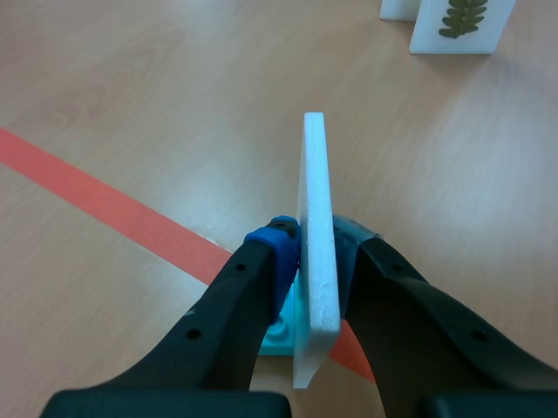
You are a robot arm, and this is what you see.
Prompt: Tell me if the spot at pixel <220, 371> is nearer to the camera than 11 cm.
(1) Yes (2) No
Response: 1

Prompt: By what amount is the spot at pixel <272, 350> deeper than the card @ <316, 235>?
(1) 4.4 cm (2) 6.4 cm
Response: 1

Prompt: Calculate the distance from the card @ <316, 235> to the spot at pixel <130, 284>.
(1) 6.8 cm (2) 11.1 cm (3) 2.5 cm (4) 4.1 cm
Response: 2

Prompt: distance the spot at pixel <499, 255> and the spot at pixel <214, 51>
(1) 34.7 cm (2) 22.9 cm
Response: 2

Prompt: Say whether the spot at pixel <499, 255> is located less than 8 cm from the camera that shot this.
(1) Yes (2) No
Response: 2

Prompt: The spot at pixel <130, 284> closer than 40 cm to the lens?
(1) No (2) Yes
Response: 2

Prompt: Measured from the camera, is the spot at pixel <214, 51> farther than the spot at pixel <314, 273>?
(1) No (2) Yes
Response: 2

